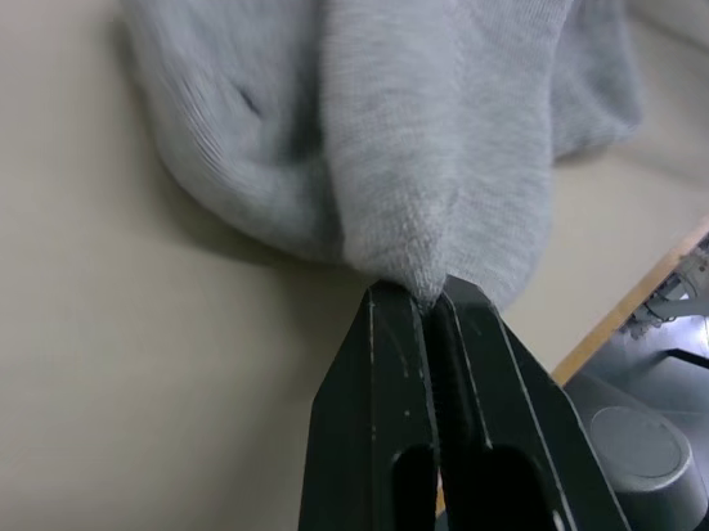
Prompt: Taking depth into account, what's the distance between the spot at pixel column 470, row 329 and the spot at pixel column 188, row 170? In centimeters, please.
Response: approximately 5.2 cm

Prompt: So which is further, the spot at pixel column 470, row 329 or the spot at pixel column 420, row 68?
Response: the spot at pixel column 420, row 68

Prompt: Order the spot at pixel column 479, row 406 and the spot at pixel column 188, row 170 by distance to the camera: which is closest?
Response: the spot at pixel column 479, row 406

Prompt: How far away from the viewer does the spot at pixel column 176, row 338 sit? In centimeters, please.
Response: approximately 9.2 cm

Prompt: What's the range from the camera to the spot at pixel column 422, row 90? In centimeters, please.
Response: approximately 9.5 cm

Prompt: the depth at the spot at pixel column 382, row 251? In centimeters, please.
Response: approximately 8.0 cm

